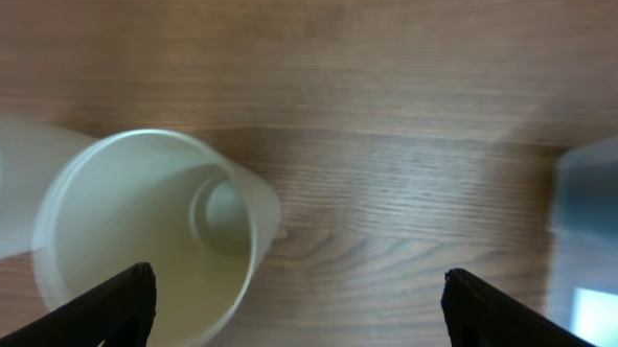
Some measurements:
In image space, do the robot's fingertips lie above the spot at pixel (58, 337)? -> Yes.
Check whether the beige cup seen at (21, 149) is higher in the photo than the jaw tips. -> Yes.
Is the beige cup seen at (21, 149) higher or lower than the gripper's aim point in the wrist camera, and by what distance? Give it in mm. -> 1 up
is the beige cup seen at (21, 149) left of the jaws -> Yes.
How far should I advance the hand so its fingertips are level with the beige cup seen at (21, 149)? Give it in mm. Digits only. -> 86
